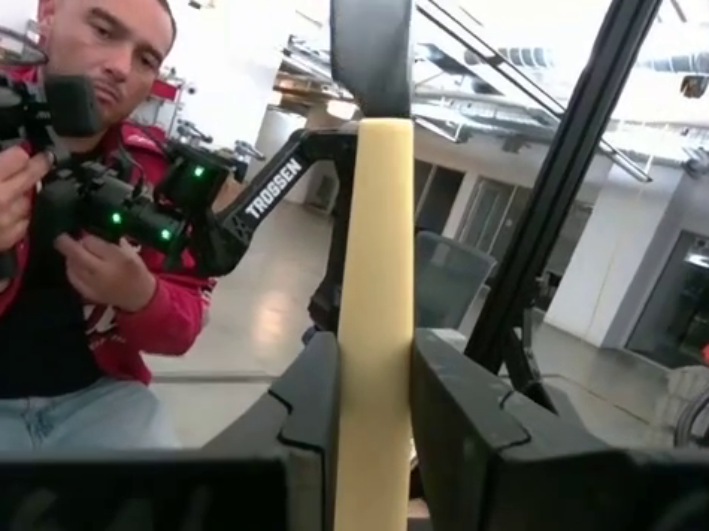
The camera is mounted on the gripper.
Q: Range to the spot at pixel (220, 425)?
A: ~2093 mm.
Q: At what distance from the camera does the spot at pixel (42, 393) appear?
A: ~700 mm.
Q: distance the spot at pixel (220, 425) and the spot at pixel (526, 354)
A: ~1855 mm.
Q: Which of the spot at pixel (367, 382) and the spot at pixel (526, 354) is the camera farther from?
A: The spot at pixel (526, 354).
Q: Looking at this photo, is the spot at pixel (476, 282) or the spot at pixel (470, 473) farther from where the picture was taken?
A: The spot at pixel (476, 282).
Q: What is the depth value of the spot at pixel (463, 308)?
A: ~2207 mm.
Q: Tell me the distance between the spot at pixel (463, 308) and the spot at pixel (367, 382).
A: ~2170 mm.
